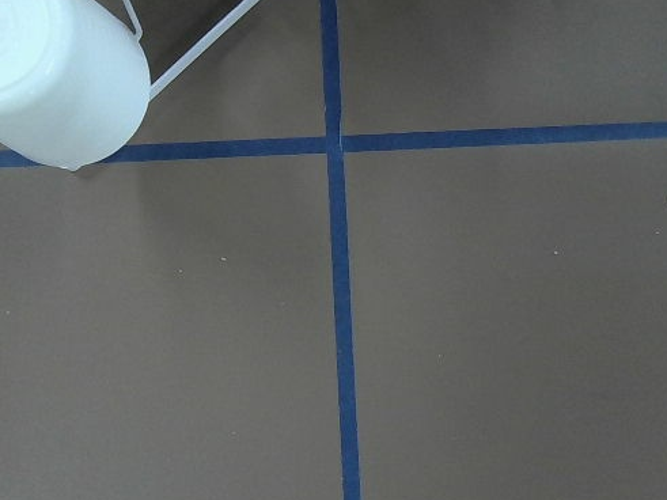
Question: How far from the camera would you say the spot at (219, 30) is? Give it in m. No need to be exact.
Answer: ~0.36 m.

Question: What is the direct line distance between the spot at (349, 162) and the spot at (288, 447)? Give it in m. No need to be exact.
Answer: ~0.17 m.

Question: Could you estimate how far the spot at (299, 205) is from the camera? Give it in m. No need to be exact.
Answer: ~0.36 m.

Question: Looking at this photo, what's the depth of the spot at (349, 162)? Give it in m. No need to be exact.
Answer: ~0.37 m.

Question: How far back from the lens is the spot at (253, 186)? Give it in m. No need to be exact.
Answer: ~0.36 m.

Question: How far is the spot at (602, 124) from where the picture was taken? Give it in m. No need to be exact.
Answer: ~0.38 m.

Question: What distance separates the spot at (288, 447) from the camera? Give it in m. No need to be exact.
Answer: ~0.37 m.

